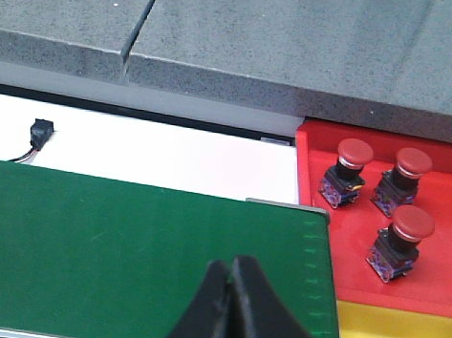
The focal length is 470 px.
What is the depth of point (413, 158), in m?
0.498
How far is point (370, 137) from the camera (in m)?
0.579
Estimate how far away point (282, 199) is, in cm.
53.4
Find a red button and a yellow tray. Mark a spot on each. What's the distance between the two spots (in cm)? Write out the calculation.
Red button: pixel (414, 223), depth ≈ 42.8 cm
Yellow tray: pixel (371, 330), depth ≈ 42.4 cm
Gap in the image plane ≈ 10.3 cm
Depth gap = 42.8 − 42.4 = 0.4 cm
Straight-line distance = √(gap in the image plane² + depth gap²) = √(10.3² + 0.4²) = 10.3 cm
